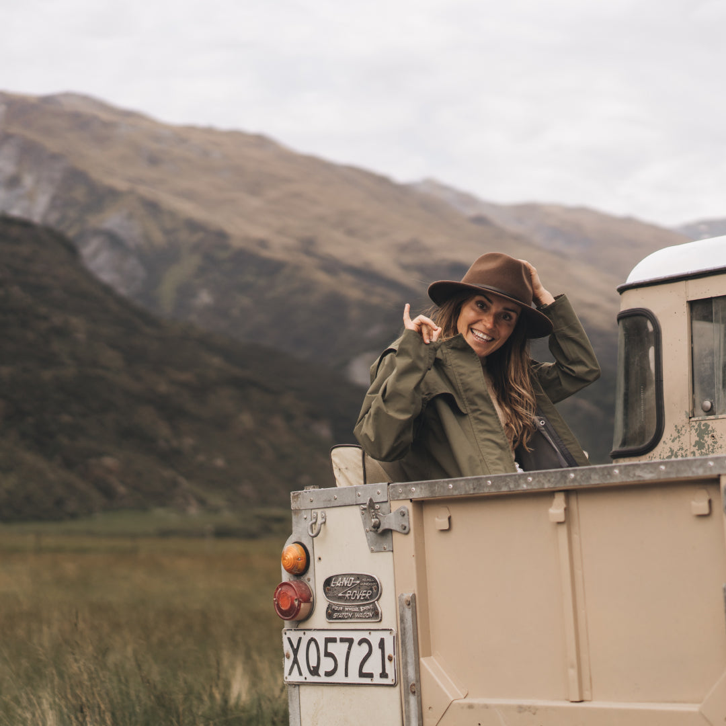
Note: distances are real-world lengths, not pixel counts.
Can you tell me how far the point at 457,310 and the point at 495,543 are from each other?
7.36 ft

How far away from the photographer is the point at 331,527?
7426 millimetres

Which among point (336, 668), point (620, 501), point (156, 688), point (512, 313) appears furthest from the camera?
point (156, 688)

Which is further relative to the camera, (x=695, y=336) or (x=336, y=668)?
(x=695, y=336)

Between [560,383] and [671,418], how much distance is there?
0.54 meters

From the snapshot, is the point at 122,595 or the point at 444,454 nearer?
the point at 444,454

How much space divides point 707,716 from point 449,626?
134 cm

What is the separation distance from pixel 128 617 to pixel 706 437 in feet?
58.3

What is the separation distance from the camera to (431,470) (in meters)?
7.97

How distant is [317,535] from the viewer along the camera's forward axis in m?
7.48

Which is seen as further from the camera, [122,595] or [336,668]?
[122,595]

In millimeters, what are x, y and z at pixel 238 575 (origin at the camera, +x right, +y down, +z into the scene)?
(-3259, 5590, 52594)

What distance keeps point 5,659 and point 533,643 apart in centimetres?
918

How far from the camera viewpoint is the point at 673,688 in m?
5.94

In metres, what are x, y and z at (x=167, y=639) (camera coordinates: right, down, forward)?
(-1.94, 2.74, 19.86)

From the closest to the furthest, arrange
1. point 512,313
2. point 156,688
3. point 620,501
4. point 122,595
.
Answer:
point 620,501 < point 512,313 < point 156,688 < point 122,595

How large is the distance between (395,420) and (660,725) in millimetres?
1740

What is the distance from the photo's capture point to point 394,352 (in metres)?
7.74

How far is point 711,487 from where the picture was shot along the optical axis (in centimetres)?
587

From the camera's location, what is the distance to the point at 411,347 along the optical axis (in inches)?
292

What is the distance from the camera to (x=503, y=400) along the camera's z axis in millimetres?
8727

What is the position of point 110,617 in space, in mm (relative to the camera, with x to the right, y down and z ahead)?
(-3224, 3249, 25562)

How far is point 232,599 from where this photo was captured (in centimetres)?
3587
